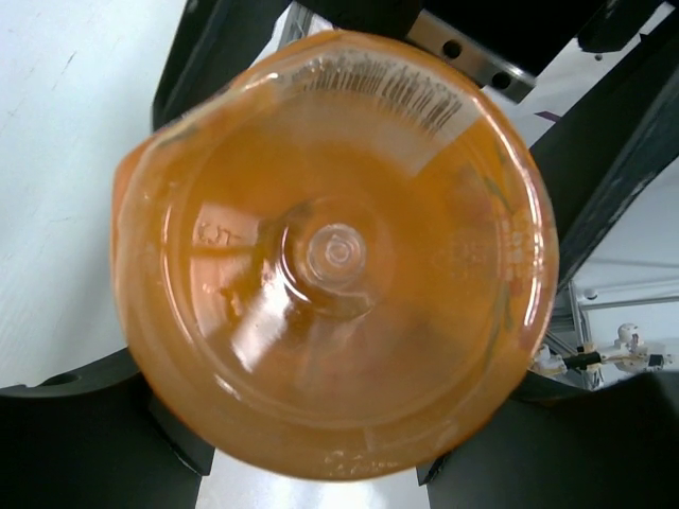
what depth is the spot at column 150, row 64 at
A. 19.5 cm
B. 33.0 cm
B
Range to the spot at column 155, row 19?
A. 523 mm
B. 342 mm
B
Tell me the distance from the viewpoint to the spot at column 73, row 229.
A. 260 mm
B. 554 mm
A
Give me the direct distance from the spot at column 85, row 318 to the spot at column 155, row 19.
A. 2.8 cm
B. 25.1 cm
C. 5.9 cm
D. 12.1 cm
B
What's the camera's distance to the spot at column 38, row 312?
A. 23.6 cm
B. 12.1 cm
A
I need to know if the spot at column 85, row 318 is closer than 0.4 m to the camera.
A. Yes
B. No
A
